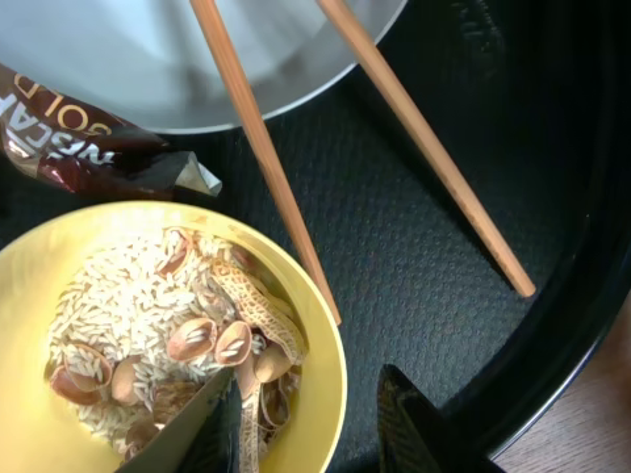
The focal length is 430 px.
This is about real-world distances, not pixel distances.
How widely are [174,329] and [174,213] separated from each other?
4.4 cm

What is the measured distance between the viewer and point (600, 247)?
0.190 m

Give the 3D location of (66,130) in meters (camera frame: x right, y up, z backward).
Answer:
(-0.075, 0.032, -0.128)

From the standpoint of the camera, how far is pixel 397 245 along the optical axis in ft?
0.599

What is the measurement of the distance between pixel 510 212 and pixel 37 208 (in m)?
0.194

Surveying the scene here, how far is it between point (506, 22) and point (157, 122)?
14.9 cm

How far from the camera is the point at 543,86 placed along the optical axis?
0.602 feet

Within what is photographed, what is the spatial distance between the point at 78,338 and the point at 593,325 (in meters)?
0.208

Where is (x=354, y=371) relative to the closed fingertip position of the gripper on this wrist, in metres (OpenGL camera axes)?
(0.019, -0.025, -0.091)

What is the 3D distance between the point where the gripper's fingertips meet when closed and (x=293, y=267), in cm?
4.1

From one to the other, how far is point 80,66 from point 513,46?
0.565 ft

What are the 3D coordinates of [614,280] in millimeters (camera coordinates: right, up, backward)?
(128, -19, -183)

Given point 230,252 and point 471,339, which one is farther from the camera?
point 471,339

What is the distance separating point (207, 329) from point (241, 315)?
0.013m

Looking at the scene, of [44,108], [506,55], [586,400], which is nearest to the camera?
[44,108]

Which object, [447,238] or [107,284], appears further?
[447,238]

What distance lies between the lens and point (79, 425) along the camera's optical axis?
0.160m

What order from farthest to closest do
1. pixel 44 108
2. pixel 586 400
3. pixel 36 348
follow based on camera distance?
1. pixel 586 400
2. pixel 36 348
3. pixel 44 108

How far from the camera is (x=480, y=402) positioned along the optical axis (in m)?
0.192

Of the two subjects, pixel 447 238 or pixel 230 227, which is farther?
pixel 447 238

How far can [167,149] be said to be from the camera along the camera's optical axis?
0.457 ft

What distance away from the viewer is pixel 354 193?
17.8 centimetres

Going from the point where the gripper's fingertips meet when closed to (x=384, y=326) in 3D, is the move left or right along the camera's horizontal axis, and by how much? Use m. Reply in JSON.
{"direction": "right", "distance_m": 0.032}

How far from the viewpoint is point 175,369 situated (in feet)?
0.508

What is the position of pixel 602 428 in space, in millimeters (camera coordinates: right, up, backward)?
(145, -97, -213)

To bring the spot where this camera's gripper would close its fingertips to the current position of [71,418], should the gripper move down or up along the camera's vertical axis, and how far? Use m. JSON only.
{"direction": "down", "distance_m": 0.035}

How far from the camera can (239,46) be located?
0.162m
